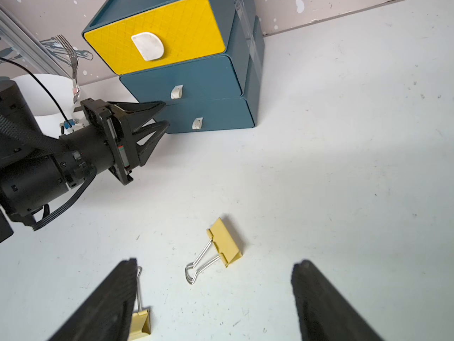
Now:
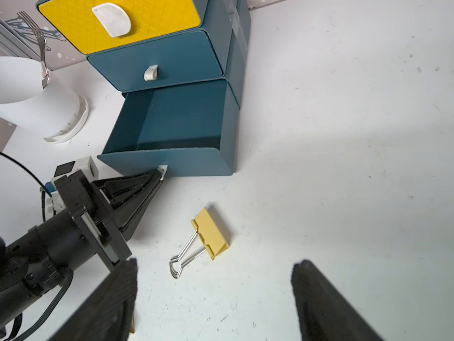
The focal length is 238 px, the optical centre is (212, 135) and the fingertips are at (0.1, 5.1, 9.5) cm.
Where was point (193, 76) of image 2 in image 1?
[214, 96]
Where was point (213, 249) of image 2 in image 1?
[226, 257]
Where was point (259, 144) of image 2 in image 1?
[271, 160]
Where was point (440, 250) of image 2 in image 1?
[442, 266]
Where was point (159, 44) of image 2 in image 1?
[186, 66]
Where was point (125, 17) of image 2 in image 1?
[160, 44]
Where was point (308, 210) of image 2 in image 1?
[316, 224]
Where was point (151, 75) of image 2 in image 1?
[177, 94]
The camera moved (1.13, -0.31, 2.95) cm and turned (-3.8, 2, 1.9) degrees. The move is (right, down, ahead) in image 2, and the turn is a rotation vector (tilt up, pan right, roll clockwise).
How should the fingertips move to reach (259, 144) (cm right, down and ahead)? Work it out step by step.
Match in image 1: (271, 160)
Lens distortion: small
With the camera's turn undone = (271, 160) rotated by (3.8, -2, -1.9) degrees = (263, 142)
Shift in x = 263 - 259 = 4 px, too small to triangulate
Estimated depth: about 34.2 cm
Right of the camera: about 6.7 cm
Down from the camera: about 1.1 cm
Offset = (right, down, depth) - fingertips = (6.7, 1.1, 34.2) - (0.1, 5.1, 9.5) = (6.6, -4.0, 24.7) cm
Between the fingers? no
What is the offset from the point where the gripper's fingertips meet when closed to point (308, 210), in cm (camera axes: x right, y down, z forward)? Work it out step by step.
Match in image 1: (316, 224)
Lens distortion: small
With the camera's turn undone = (316, 224) rotated by (3.8, -2, -1.9) degrees = (307, 202)
Shift in y = 202 - 210 = -8 px, too small to triangulate
Estimated depth: about 27.7 cm
Right of the camera: about 11.1 cm
Down from the camera: about 8.1 cm
Offset = (right, down, depth) - fingertips = (11.1, 8.1, 27.7) - (0.1, 5.1, 9.5) = (11.0, 3.0, 18.2) cm
Between the fingers? no
